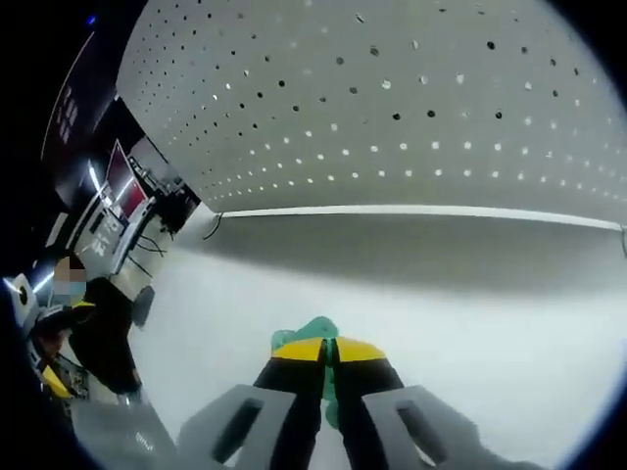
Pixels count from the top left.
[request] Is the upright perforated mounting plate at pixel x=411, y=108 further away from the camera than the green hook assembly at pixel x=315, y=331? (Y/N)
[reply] N
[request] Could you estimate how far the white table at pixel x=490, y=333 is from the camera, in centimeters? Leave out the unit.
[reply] 10.1
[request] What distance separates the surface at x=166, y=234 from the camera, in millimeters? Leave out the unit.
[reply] 2846
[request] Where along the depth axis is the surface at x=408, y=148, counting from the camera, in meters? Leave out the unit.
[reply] 0.141
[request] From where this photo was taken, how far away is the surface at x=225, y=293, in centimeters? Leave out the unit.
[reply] 23.5
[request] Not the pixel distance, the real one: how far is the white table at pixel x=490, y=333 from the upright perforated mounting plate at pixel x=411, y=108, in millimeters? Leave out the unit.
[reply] 167
